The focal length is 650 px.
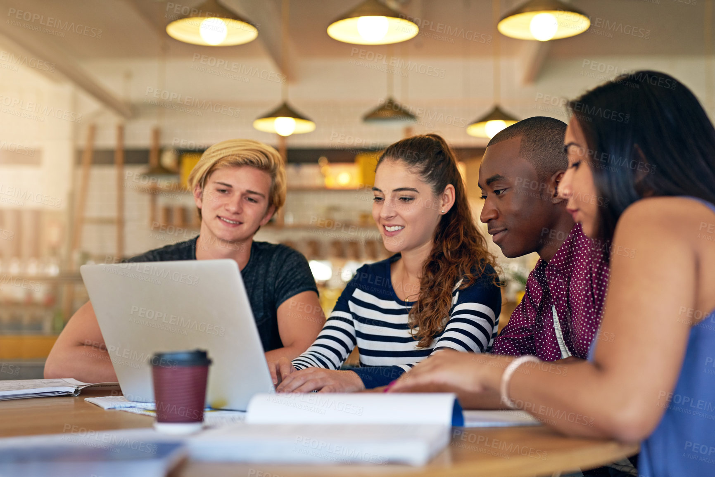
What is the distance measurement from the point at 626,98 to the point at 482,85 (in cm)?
606

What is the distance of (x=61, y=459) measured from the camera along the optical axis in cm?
77

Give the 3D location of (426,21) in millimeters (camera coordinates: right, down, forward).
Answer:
(632, -1975, 5879)

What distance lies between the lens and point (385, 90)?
6.98 m

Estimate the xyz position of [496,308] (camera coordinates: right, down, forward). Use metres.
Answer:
(0.37, 0.18, 1.71)

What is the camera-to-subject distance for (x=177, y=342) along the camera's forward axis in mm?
1189

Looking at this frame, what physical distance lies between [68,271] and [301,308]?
18.5 feet

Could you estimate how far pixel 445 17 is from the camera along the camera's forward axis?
226 inches

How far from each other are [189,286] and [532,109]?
20.9 ft

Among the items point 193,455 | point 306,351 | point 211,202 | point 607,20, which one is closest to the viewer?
point 193,455

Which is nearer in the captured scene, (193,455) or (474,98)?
(193,455)

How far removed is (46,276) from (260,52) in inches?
118

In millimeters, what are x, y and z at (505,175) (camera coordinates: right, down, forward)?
(392, -166, 1705)

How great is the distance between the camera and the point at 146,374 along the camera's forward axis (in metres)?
1.29

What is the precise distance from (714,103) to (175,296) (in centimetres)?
717

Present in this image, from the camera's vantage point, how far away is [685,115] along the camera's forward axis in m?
1.07

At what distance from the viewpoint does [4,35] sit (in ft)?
15.3

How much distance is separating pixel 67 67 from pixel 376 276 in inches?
177

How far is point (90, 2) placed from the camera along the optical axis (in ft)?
16.8

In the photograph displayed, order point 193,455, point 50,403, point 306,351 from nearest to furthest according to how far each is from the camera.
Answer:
point 193,455
point 50,403
point 306,351

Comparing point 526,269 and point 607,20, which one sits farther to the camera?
point 526,269

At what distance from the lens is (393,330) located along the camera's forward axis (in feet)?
5.80

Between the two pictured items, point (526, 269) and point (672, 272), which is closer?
point (672, 272)
